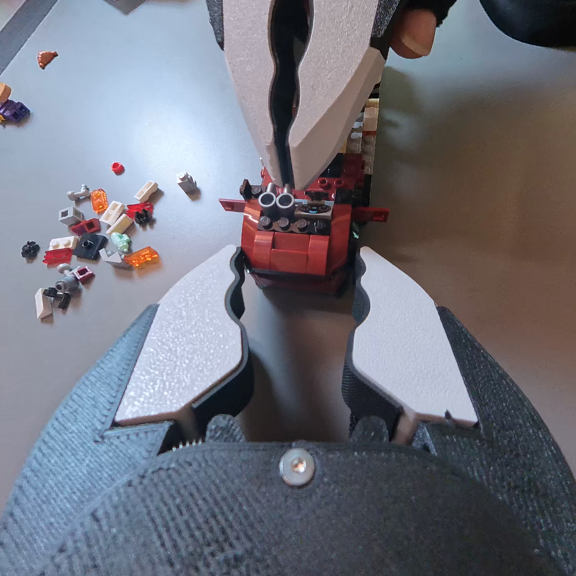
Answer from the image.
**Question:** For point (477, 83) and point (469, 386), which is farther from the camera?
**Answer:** Point (477, 83).

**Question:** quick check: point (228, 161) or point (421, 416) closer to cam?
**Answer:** Point (421, 416).

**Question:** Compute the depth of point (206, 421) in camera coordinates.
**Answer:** 7.0 cm.

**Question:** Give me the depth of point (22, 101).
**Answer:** 25.5 cm.

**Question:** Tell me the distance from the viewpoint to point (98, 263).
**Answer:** 18.4 cm.

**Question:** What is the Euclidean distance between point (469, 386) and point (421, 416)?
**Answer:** 1.6 cm.

